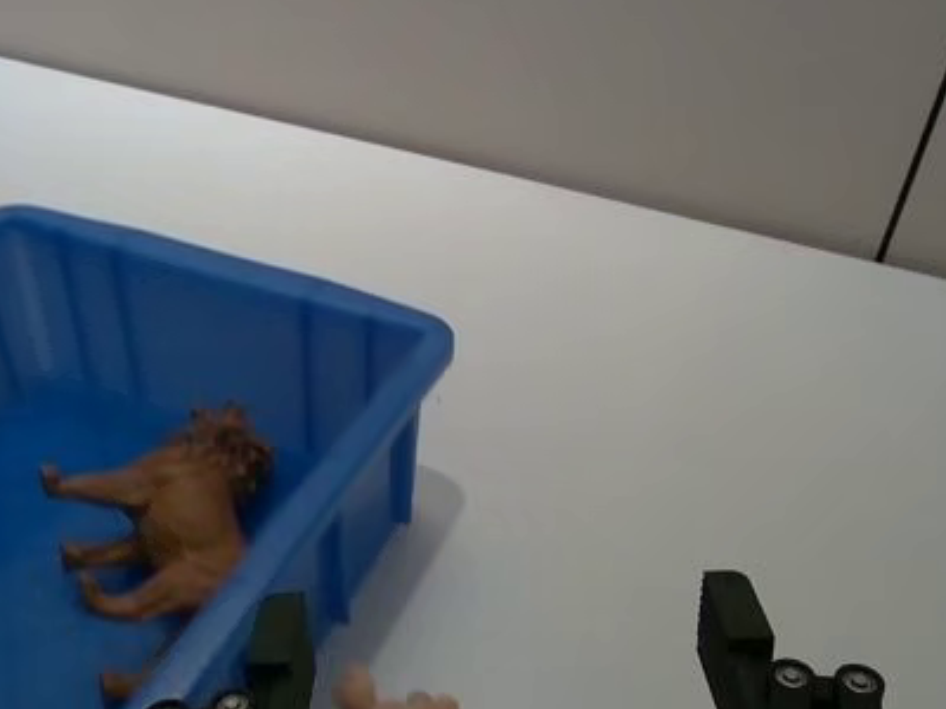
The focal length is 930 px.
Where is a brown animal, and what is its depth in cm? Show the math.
Position in the image: (180, 495)
Opposite edges: (62, 561), (259, 487)
Size in pixels = sqrt((259 - 62)^2 + (561 - 487)^2) = 210 px
Actual size: about 6.4 cm
Distance = focal length * actual size / size in pixels = 930 * 6.4 / 210 = 28.3 cm
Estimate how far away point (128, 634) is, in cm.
27.5
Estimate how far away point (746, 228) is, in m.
0.54
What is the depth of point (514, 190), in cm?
54.1
